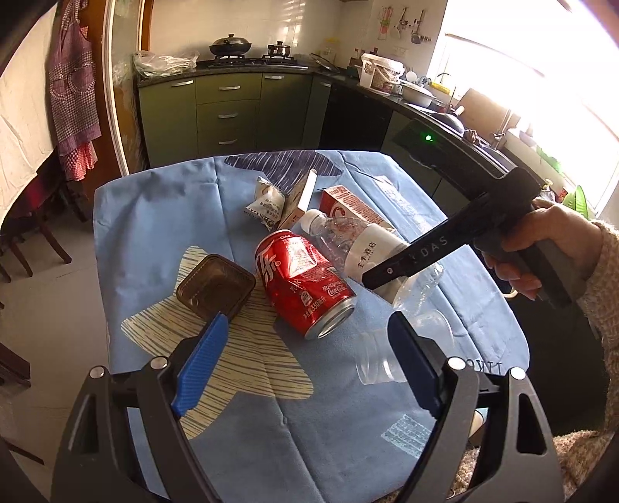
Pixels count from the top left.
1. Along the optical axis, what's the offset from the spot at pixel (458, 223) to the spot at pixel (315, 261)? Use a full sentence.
The extra depth of the spot at pixel (315, 261) over the spot at pixel (458, 223) is 107 mm.
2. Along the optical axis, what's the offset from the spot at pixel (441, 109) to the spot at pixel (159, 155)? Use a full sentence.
The extra depth of the spot at pixel (159, 155) over the spot at pixel (441, 109) is 333 mm.
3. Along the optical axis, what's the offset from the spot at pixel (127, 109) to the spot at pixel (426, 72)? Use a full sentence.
The extra depth of the spot at pixel (426, 72) over the spot at pixel (127, 109) is 260 mm.
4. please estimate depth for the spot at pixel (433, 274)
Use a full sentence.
From the lens, the spot at pixel (433, 274) is about 217 mm away.
